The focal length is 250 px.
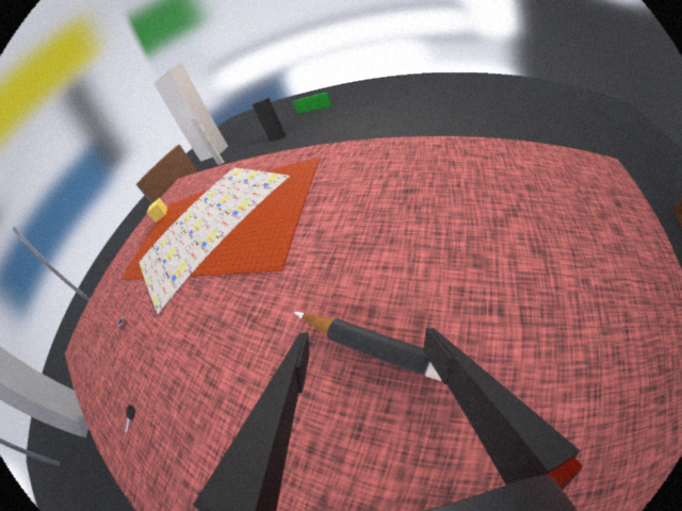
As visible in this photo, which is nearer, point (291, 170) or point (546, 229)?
point (546, 229)

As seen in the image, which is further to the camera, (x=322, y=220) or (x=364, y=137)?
(x=364, y=137)

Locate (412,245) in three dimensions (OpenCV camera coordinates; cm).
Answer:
(6.9, -1.0, 22.9)

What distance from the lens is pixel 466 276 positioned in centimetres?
19.2

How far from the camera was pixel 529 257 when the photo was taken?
0.180 metres

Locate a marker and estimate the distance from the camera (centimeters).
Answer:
(373, 344), 16.2 centimeters

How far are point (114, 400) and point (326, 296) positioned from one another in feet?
1.153

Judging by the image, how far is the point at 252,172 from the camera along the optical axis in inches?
17.43

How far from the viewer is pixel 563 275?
157 mm

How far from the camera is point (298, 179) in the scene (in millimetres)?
366

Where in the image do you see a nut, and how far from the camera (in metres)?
[122,323], 0.274 metres

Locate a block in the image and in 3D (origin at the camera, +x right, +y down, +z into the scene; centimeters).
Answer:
[157, 210], at (-43.9, -10.8, 46.5)

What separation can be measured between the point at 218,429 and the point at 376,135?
7.013ft

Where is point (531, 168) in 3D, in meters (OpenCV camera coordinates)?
(0.257, -0.117, 0.247)

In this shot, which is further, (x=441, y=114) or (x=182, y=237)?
(x=441, y=114)

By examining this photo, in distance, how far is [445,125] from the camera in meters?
1.759

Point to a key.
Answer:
(130, 415)

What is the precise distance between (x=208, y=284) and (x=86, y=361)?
37.2 centimetres

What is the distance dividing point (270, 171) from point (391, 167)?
224 millimetres

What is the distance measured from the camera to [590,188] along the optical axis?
0.196 m

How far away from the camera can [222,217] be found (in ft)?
1.205
